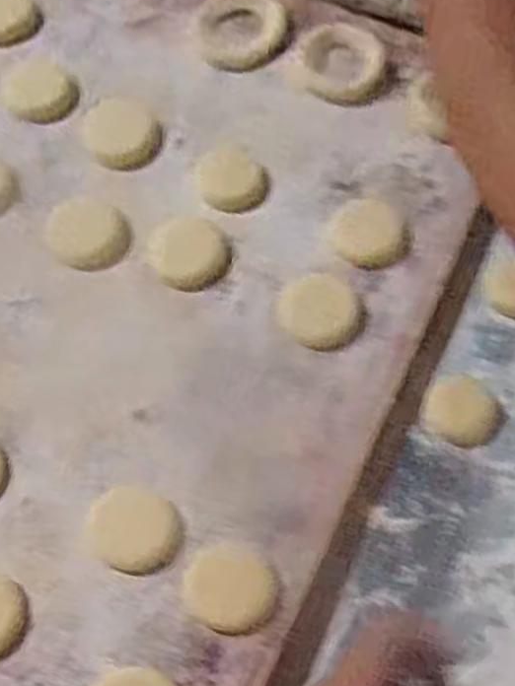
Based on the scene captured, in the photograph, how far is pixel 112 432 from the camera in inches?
18.35

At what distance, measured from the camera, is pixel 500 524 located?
0.44 m

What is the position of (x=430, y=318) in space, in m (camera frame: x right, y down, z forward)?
(0.114, -0.015, 0.489)

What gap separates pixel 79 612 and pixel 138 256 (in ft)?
0.78

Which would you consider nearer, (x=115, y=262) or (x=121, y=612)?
(x=121, y=612)

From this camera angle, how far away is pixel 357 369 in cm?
47.6

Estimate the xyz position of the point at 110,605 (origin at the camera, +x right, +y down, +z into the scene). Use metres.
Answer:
(-0.084, 0.148, 0.409)

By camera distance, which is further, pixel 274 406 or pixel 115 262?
pixel 115 262

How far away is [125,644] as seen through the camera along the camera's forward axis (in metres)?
0.40

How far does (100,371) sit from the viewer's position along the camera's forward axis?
492 millimetres

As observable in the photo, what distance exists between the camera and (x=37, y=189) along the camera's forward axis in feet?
1.82

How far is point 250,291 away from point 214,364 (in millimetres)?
58

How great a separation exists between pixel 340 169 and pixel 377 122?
0.04 meters

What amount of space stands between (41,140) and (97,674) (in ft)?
1.21

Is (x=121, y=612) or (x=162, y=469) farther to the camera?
(x=162, y=469)

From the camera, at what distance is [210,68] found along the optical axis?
59.7cm

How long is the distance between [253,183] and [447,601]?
0.32 metres

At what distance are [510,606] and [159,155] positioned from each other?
15.24 inches

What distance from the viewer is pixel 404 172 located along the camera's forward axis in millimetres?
542

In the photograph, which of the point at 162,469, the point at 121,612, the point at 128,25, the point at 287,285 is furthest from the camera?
the point at 128,25

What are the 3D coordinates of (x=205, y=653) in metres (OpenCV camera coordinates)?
(-0.031, 0.173, 0.396)

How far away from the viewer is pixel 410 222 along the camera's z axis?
52.1 centimetres

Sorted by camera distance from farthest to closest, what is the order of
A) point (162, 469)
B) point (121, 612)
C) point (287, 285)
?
point (287, 285)
point (162, 469)
point (121, 612)
